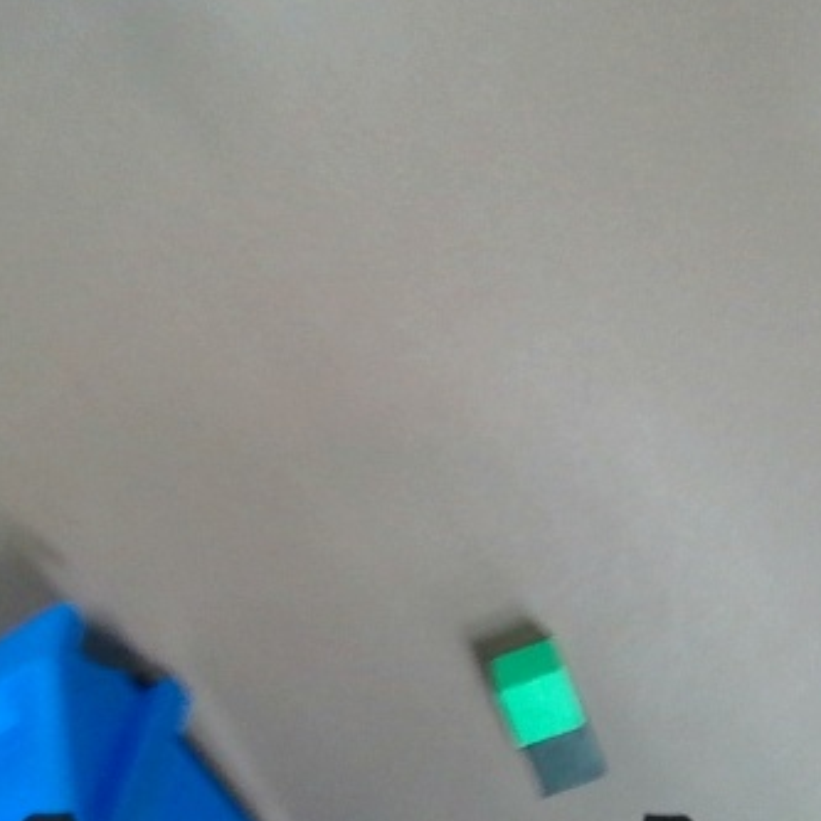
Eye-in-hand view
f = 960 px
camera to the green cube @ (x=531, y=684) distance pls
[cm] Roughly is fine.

It's about 50 centimetres away.

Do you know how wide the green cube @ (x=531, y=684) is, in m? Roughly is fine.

Maybe 0.04 metres.

